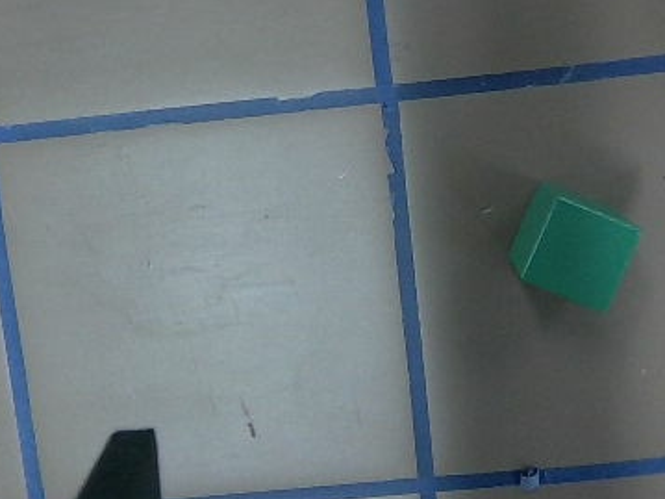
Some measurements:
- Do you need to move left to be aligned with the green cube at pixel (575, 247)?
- nope
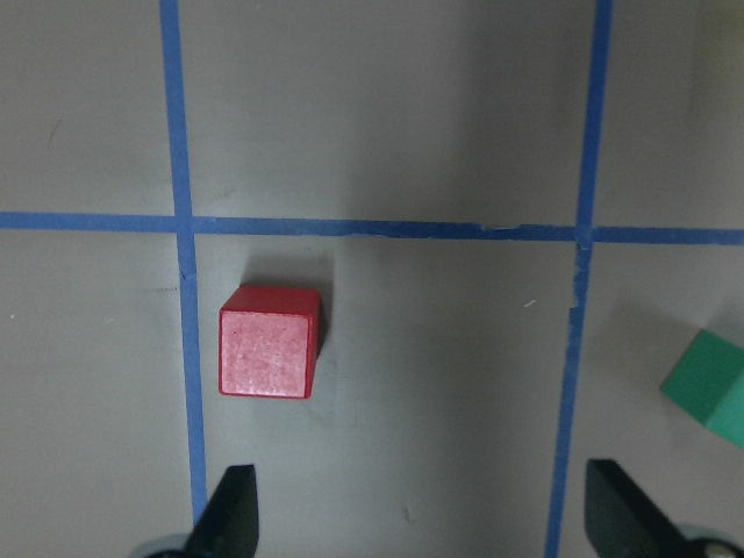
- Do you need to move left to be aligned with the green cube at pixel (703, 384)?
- nope
